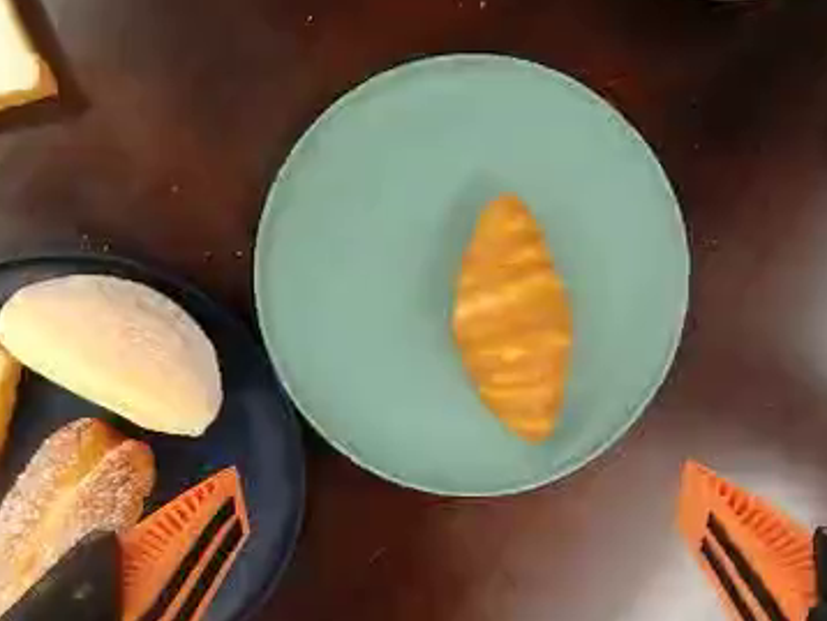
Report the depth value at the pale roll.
That's 27.2 cm.
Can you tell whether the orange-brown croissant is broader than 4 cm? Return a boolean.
true
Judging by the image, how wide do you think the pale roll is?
That'd be about 6.5 cm.
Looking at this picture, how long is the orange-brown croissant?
It's about 13.6 cm long.
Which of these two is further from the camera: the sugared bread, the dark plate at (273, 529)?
Looks like the dark plate.
